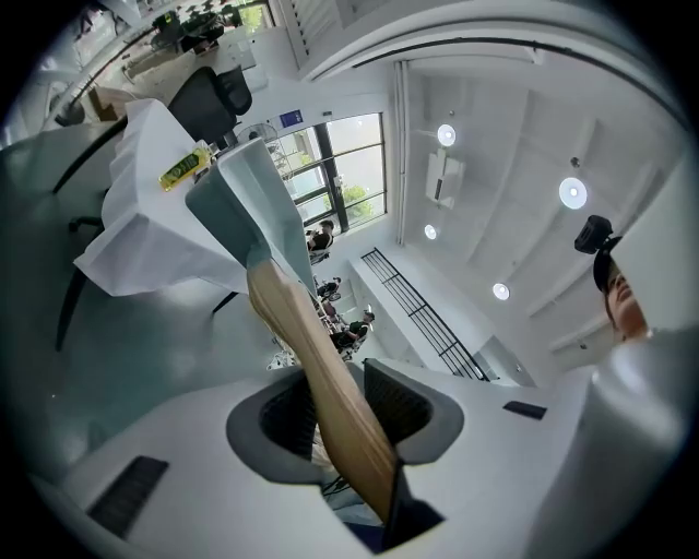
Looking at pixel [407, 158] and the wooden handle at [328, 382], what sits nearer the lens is the wooden handle at [328, 382].
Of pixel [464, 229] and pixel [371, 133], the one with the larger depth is pixel [464, 229].
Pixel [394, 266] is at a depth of 561 cm.
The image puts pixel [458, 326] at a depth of 418 cm.
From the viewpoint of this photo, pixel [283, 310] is 9 cm away.
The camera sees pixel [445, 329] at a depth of 424 cm.
